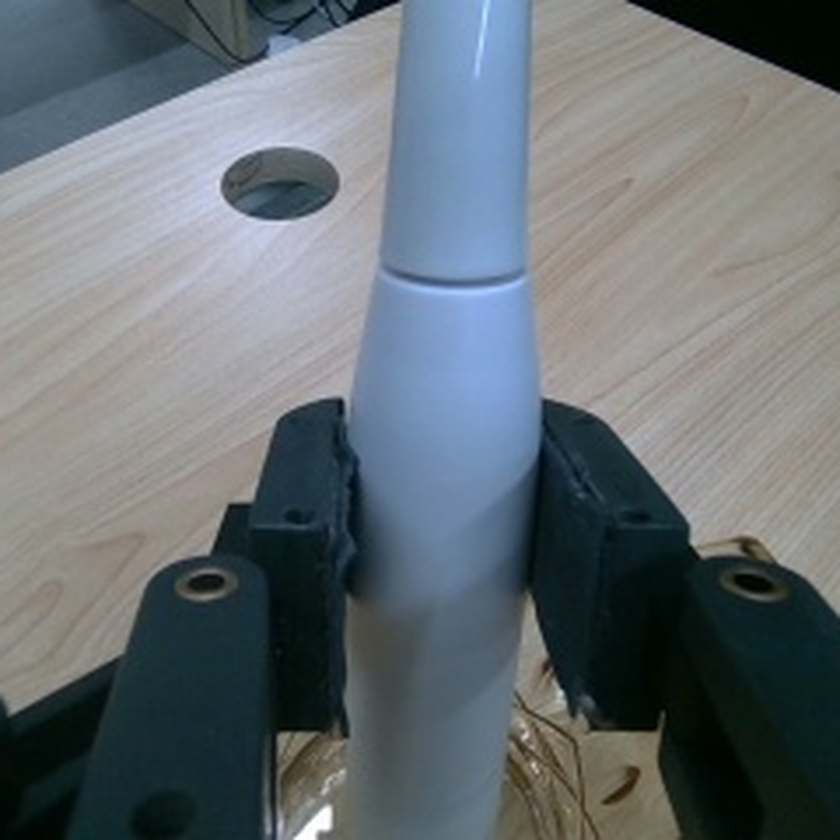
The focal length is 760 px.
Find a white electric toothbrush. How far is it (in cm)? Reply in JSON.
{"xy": [446, 400], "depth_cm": 8.5}
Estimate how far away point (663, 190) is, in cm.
31.5
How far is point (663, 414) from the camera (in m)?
0.25
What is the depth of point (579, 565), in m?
0.08
